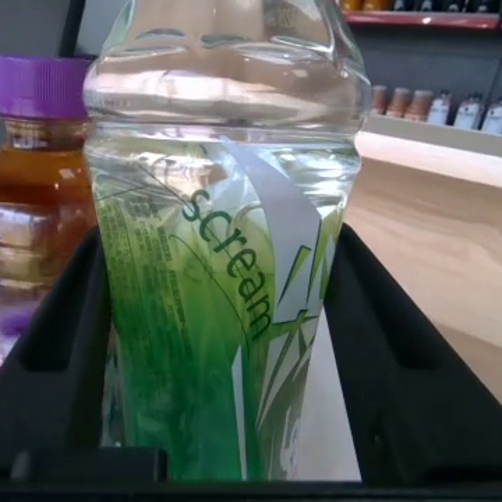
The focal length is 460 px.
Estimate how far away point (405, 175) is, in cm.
42.2
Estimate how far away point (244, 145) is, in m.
0.082
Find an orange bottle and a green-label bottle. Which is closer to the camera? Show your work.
Orange bottle: pixel (18, 279), depth ≈ 13.0 cm
Green-label bottle: pixel (219, 279), depth ≈ 9.0 cm
Depths: 9.0 < 13.0
Closer to the camera: green-label bottle
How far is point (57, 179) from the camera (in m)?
0.133
